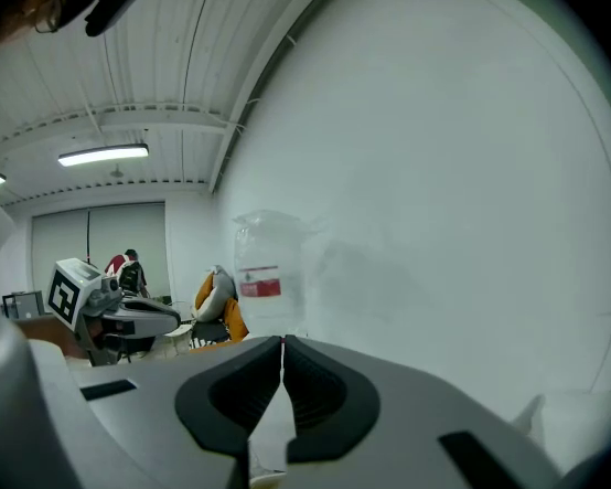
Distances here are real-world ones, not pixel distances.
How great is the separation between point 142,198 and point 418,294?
4.28m

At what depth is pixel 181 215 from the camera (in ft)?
9.28

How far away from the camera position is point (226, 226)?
7.931 ft

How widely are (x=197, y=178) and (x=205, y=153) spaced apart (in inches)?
35.62

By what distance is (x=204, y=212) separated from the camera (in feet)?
10.12

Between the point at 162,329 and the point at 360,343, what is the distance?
0.66 meters

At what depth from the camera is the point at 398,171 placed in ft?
1.51

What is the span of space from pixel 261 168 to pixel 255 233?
37.59 inches

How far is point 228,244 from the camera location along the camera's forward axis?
92.07 inches

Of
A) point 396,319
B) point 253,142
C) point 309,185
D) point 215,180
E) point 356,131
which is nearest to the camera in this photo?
point 396,319

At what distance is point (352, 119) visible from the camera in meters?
0.57

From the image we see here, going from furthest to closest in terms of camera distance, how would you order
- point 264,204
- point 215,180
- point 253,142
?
1. point 215,180
2. point 253,142
3. point 264,204

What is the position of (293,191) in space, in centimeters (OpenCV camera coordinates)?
(-6.2, -29.9, 91.7)

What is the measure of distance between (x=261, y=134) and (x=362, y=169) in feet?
3.67

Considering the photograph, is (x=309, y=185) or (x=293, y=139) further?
(x=293, y=139)

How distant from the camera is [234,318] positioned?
1.59 meters

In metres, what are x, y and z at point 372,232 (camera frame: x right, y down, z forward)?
(0.227, -0.042, 0.554)

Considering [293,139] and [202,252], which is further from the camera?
[202,252]

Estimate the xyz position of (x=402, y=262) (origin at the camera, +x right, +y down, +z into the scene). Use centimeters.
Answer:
(29.4, 5.0, 47.3)

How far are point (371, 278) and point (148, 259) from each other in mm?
3850

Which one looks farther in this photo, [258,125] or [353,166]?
[258,125]

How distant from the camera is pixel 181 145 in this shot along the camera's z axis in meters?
1.84

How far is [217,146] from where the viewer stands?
2.12 m
